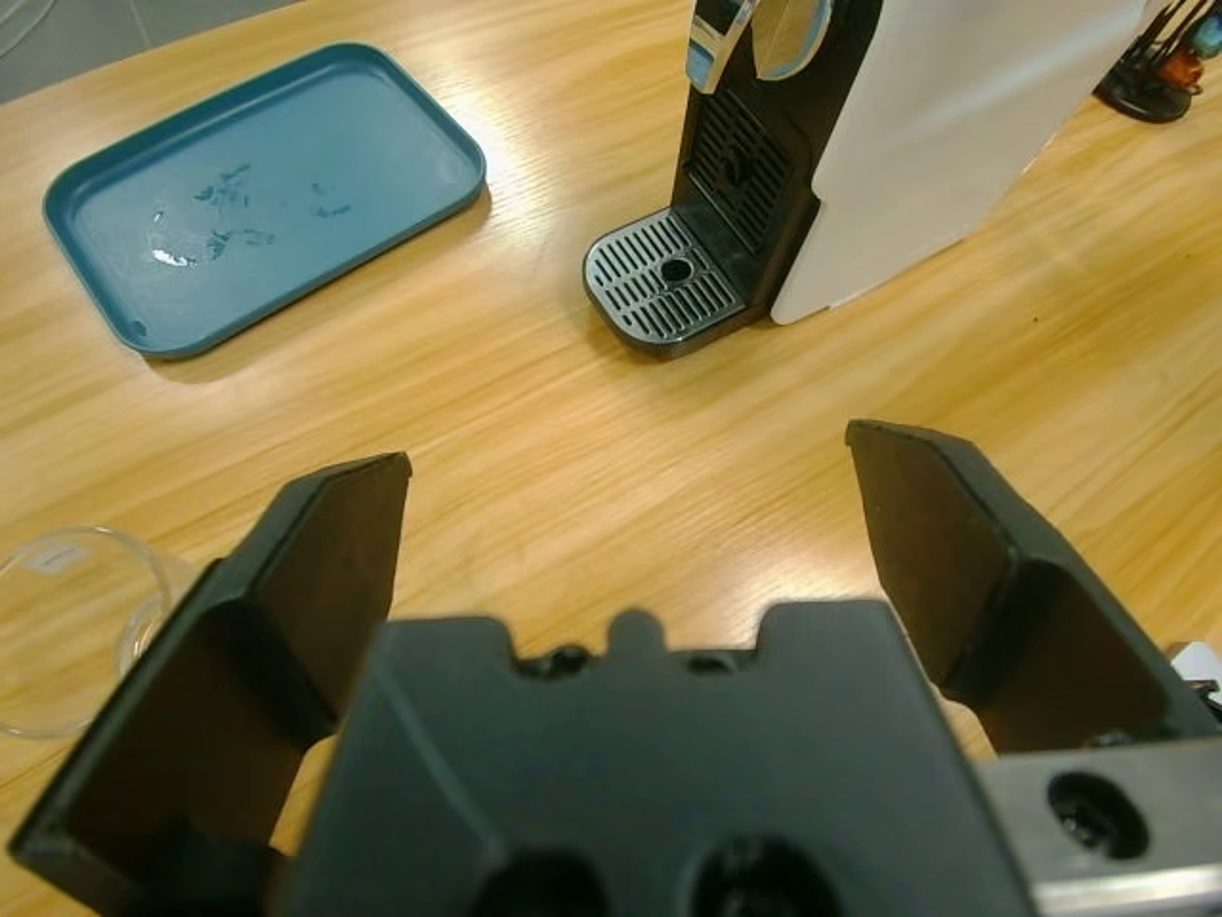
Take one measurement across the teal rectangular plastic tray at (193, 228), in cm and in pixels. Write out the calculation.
Physical size ≈ 24.0 cm
Opposite edges: (87, 286), (430, 97)
Apparent size = √((430 - 87)² + (286 - 97)²) = 392 px
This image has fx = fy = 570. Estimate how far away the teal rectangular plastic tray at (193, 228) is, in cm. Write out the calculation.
Distance = focal length × physical size / apparent size = 570 × 24.0 / 392 = 34.9 cm
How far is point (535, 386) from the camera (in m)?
0.33
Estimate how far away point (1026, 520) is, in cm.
7.7
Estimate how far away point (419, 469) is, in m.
0.30
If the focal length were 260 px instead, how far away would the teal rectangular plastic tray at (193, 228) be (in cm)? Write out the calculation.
Distance = focal length × physical size / apparent size = 260 × 24.0 / 392 = 15.9 cm
